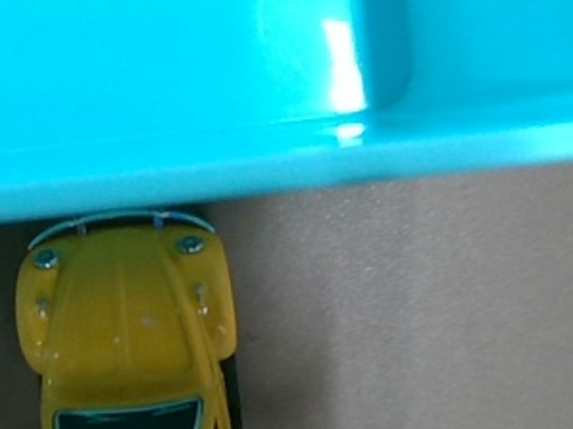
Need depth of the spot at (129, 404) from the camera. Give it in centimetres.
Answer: I'd say 13.8 cm.
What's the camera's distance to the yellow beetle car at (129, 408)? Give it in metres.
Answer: The depth is 0.137 m.
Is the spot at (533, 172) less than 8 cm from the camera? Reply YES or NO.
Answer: NO
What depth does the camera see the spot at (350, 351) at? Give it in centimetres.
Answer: I'd say 18.4 cm.
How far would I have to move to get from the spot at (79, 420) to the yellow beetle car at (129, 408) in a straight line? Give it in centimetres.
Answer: Somewhere around 0.9 cm.
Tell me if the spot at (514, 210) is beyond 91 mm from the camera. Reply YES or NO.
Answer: YES
